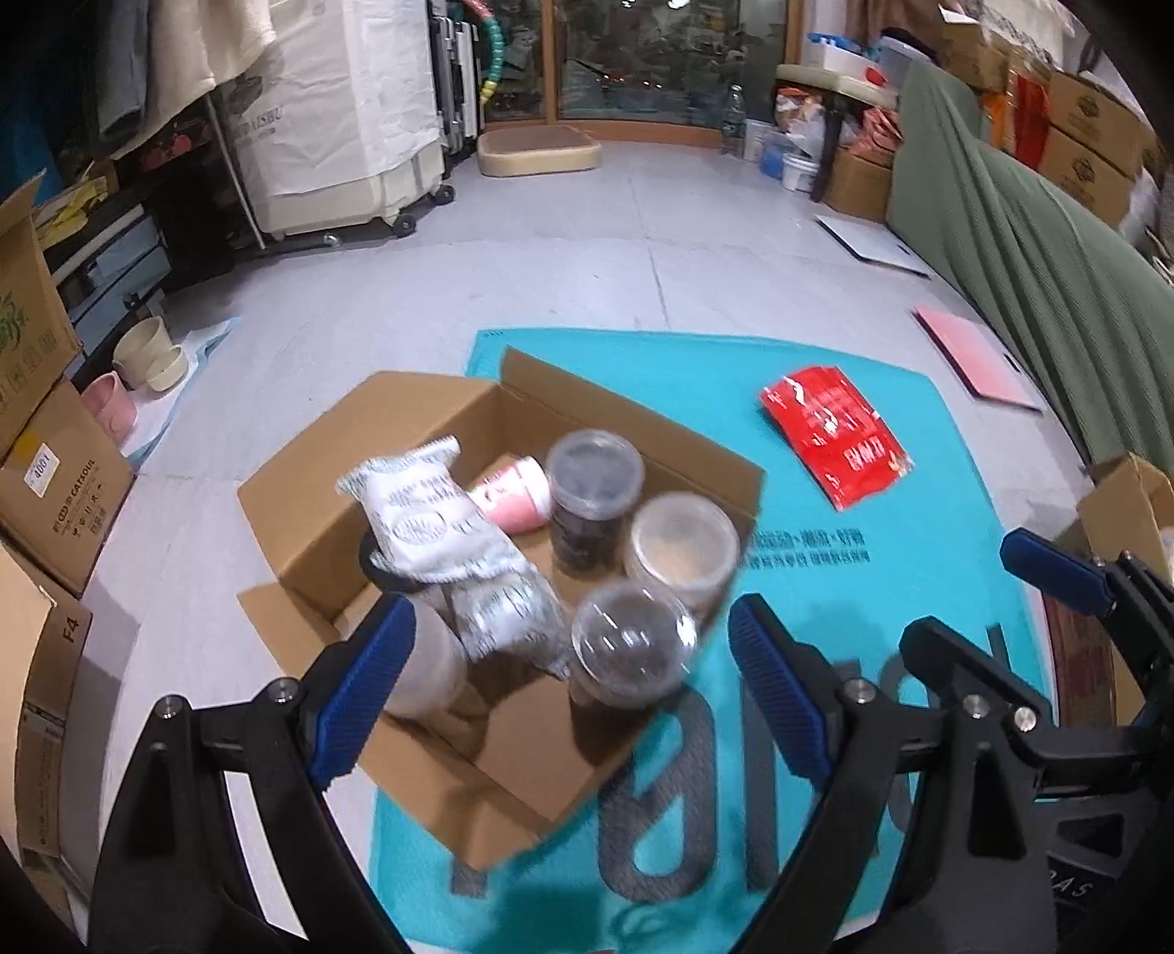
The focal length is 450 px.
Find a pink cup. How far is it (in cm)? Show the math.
Location: (514, 494)
Edge pixels: (497, 468), (534, 529)
Span in the image = sqrt((534 - 497)^2 + (529 - 468)^2) = 71 px
Real span ≈ 5.3 cm
Depth = focal length * real span / span in the image = 450 * 5.3 / 71 = 33.6 cm
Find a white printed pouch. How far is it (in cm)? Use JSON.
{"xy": [434, 522], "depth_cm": 22.9}
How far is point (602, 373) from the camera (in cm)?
48.8
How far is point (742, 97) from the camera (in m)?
1.176
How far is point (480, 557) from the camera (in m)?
0.237
